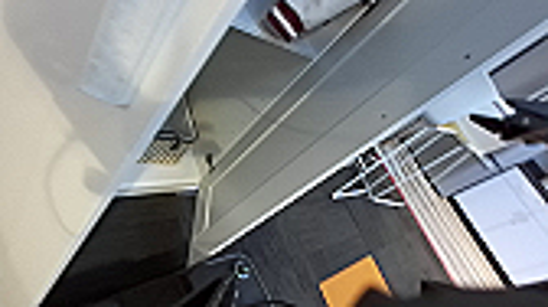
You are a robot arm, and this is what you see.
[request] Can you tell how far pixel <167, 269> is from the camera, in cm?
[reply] 106.7 cm
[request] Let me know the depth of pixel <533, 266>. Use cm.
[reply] 297.2 cm
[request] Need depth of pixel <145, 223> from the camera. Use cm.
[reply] 111.0 cm
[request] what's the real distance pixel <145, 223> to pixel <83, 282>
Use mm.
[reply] 278 mm
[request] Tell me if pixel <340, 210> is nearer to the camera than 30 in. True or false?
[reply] false
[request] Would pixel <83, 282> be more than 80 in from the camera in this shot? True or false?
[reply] false
